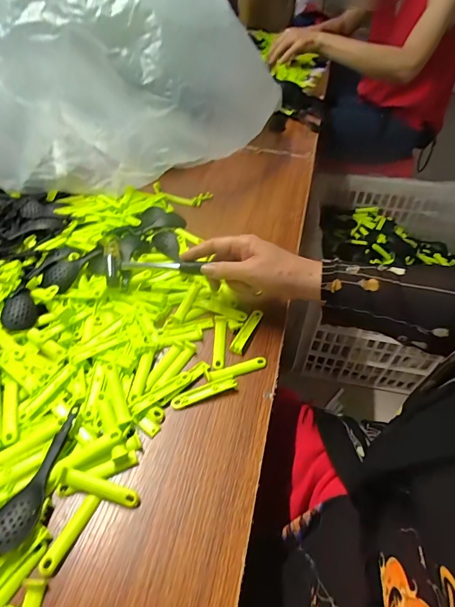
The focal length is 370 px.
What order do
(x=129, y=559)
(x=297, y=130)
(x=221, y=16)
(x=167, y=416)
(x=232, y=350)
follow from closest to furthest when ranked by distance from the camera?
(x=129, y=559) < (x=167, y=416) < (x=232, y=350) < (x=221, y=16) < (x=297, y=130)

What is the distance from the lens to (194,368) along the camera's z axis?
17.61 inches

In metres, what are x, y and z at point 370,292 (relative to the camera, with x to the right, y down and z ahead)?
(0.161, -0.012, 0.419)

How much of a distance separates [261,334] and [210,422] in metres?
0.136

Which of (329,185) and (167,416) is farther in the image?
(329,185)

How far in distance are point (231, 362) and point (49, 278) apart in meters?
0.276

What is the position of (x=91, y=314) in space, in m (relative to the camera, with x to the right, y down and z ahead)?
(-0.182, 0.015, 0.499)

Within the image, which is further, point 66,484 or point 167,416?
point 167,416

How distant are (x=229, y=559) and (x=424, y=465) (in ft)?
0.609

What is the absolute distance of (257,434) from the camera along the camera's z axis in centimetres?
39.7

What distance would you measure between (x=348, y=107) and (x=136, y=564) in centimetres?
127.4

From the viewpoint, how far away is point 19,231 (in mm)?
574

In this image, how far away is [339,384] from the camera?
121.5cm

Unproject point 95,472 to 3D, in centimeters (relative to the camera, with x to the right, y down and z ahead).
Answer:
(-12.6, 16.1, 35.5)

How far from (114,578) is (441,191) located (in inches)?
55.37

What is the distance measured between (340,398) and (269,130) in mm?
817

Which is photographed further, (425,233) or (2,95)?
(425,233)

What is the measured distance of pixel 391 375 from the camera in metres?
1.178

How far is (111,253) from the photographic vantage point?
0.498m

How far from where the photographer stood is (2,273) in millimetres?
513

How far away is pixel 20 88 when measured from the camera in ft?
1.880

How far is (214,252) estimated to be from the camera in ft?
1.553

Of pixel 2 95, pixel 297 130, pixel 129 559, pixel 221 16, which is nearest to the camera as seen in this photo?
pixel 129 559
